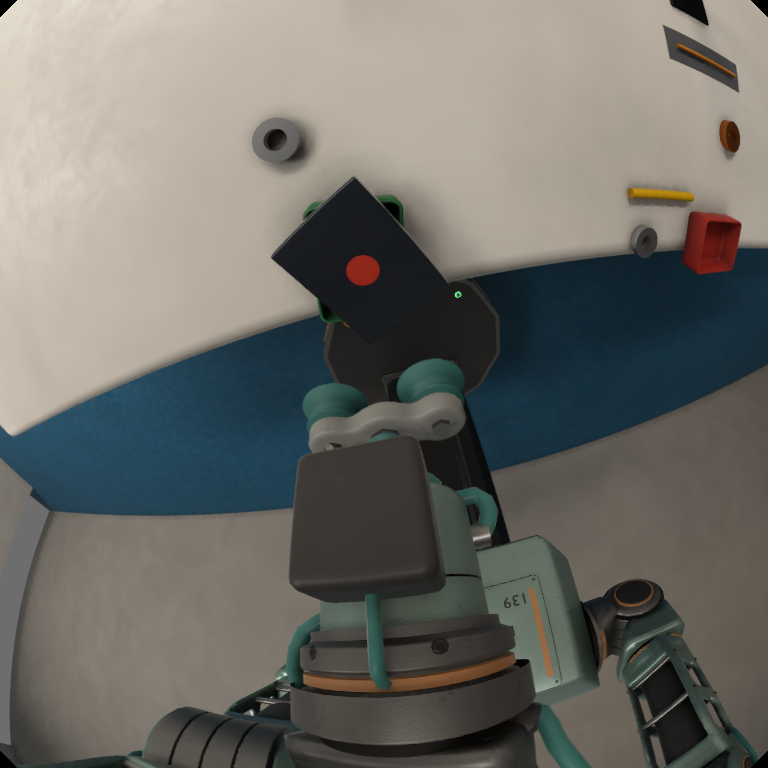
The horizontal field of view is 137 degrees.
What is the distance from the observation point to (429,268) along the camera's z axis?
0.243 meters

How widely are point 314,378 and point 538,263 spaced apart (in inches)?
45.13

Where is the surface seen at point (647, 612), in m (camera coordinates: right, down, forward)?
(0.365, 0.316, 0.252)

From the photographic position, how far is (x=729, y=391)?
167.5 centimetres

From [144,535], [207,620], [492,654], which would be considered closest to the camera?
[492,654]

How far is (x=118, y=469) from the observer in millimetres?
1792

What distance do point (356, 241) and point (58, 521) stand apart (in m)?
5.404

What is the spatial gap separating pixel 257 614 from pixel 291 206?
2244mm

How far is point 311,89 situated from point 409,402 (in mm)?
258

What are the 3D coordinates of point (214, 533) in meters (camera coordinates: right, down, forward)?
(-1.340, 1.182, 2.096)

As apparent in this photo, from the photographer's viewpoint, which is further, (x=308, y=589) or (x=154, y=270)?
(x=154, y=270)

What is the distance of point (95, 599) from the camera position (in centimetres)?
166.0

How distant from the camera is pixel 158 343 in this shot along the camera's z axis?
0.324 m

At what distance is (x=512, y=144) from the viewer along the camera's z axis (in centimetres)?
21.4

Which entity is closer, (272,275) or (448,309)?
(272,275)

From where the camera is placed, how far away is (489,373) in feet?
4.596

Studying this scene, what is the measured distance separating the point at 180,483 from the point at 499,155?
247.4 centimetres

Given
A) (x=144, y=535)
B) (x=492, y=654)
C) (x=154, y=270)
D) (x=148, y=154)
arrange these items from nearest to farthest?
(x=492, y=654)
(x=148, y=154)
(x=154, y=270)
(x=144, y=535)

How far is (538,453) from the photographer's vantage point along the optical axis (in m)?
1.913

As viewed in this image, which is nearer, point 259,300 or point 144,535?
point 259,300

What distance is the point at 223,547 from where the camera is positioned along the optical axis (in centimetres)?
199.3

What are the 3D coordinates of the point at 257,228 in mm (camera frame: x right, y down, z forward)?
(-116, -143, 255)

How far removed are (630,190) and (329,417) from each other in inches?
14.75
